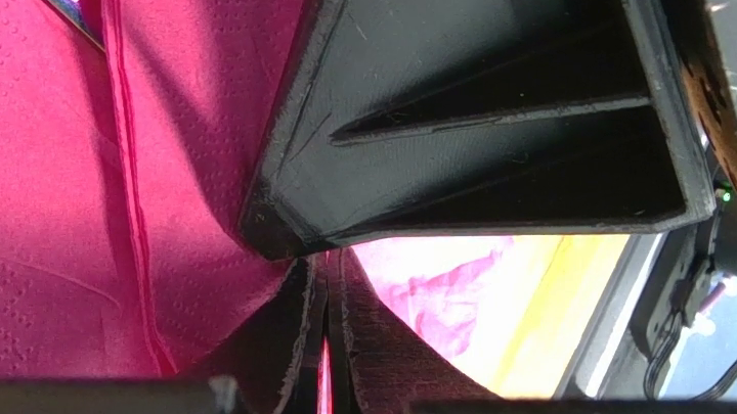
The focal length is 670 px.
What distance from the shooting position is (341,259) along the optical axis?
0.432ft

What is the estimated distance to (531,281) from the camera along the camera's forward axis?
26.6 centimetres

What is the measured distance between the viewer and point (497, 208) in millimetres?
112

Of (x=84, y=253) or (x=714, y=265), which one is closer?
(x=84, y=253)

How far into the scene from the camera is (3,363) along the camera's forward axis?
0.11m

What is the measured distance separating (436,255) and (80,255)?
11.2 cm

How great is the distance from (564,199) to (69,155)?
0.08 metres

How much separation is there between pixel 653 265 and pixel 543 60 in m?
0.33

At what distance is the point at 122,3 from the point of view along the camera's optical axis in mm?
106

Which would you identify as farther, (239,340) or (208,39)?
(208,39)

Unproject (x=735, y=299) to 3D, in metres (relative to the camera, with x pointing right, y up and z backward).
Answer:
(0.274, -0.068, -0.516)

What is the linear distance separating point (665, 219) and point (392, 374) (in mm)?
46

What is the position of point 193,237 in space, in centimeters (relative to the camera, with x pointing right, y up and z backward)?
(-3.4, -0.6, -12.9)

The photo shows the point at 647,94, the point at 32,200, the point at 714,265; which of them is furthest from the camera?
the point at 714,265

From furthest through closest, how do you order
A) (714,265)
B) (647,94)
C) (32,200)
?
(714,265), (32,200), (647,94)

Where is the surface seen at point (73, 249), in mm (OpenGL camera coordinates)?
(-51, -7, -112)

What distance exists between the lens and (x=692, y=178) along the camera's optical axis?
3.54 inches

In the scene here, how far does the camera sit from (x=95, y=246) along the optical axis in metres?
0.12

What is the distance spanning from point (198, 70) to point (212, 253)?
0.121ft

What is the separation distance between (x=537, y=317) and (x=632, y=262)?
0.11m

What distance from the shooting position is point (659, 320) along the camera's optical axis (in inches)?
15.48

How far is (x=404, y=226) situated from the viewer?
0.12 metres

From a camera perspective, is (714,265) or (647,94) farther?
(714,265)
